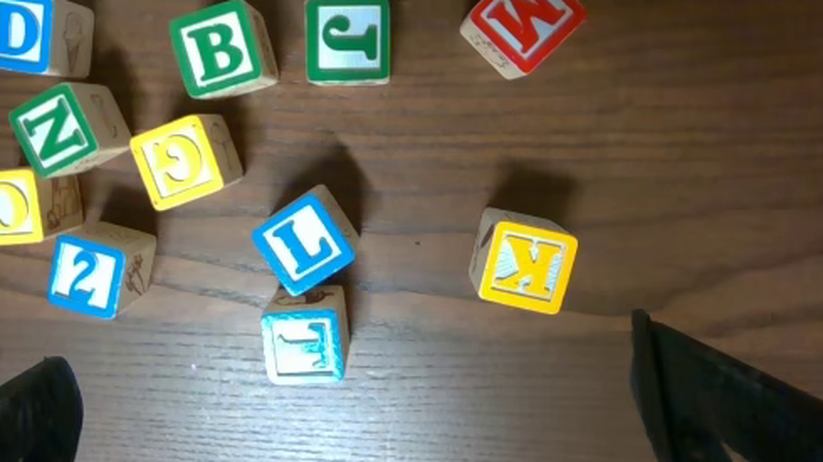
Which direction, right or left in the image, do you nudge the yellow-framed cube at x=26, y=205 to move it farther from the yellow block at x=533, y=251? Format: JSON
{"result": "left"}
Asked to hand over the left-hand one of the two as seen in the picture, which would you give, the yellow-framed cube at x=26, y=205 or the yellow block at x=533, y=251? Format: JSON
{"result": "the yellow-framed cube"}
